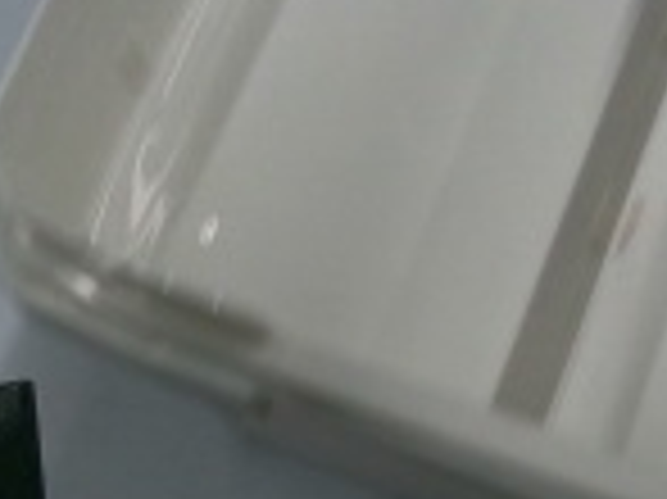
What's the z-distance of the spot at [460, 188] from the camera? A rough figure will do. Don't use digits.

Two hundred seventy-eight millimetres.

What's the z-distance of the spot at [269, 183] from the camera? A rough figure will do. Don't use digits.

Two hundred eighty-three millimetres.

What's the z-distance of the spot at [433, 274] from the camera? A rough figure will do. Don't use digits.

Two hundred sixty-nine millimetres.

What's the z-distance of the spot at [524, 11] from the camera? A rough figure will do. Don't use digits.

Two hundred ninety-five millimetres.

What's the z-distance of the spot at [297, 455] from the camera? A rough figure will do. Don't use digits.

Two hundred fifty-five millimetres.

